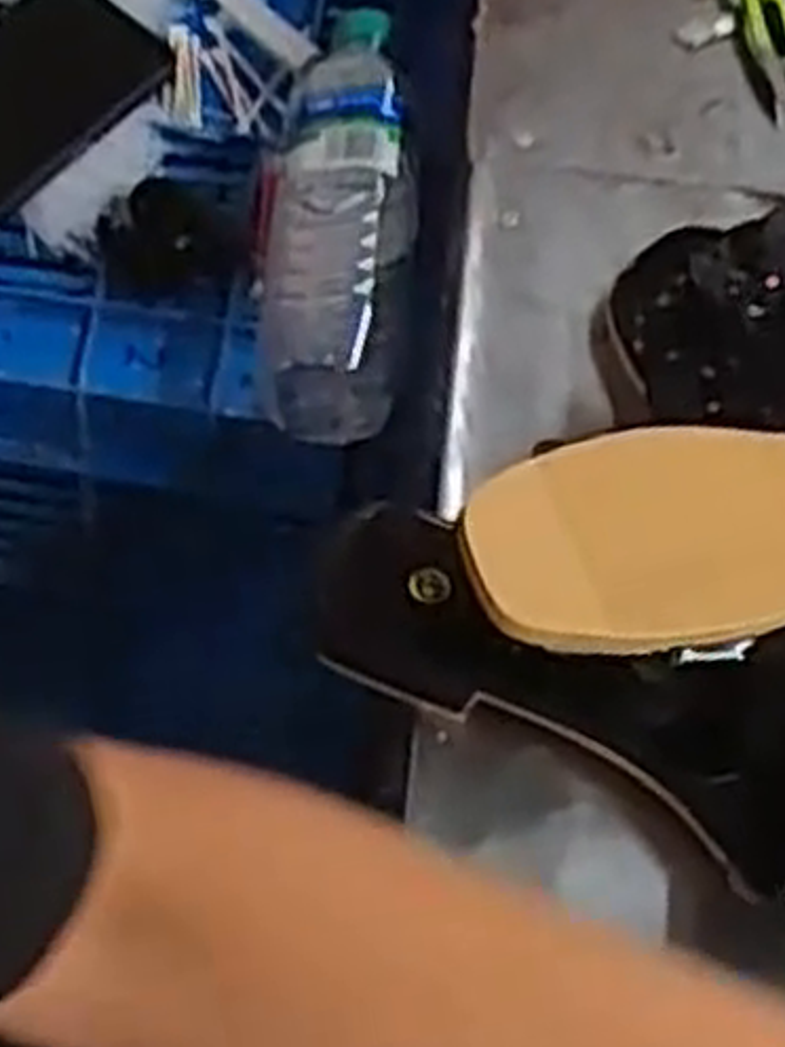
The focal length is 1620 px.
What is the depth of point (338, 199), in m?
0.692
